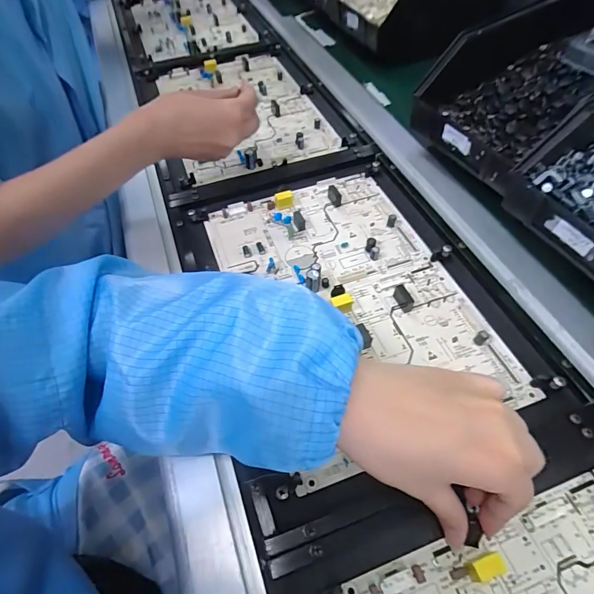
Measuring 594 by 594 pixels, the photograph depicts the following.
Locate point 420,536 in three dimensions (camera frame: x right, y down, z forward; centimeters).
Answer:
(7.7, 15.0, 25.7)

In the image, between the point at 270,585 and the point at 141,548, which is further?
the point at 141,548

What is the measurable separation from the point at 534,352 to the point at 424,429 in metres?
0.180

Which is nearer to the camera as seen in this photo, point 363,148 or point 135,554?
point 135,554

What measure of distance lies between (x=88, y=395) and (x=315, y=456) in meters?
0.176

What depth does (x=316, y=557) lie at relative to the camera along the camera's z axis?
9.54 inches

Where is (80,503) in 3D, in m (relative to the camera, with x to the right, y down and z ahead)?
(-0.231, 0.219, 0.408)

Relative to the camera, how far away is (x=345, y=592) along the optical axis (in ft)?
0.786

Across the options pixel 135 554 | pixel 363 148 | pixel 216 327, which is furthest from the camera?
pixel 363 148

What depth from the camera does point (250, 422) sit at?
7.87 inches

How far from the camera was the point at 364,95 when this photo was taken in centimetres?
54.9

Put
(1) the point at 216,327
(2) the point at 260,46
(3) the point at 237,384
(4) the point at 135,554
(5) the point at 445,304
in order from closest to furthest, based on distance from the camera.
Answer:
(3) the point at 237,384
(1) the point at 216,327
(5) the point at 445,304
(4) the point at 135,554
(2) the point at 260,46

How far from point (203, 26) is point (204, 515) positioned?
0.785 m

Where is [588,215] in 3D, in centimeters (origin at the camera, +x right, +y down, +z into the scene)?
(23.2, -6.6, 32.4)

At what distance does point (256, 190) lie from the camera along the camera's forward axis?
43.8 cm

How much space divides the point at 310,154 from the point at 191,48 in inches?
13.05

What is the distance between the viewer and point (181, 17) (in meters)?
0.681

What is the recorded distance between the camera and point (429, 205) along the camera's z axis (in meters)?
0.427

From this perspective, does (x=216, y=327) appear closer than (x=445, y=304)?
Yes

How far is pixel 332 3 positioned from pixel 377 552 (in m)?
0.715

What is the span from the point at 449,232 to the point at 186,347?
0.965 feet

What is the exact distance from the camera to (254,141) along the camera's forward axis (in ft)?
1.609
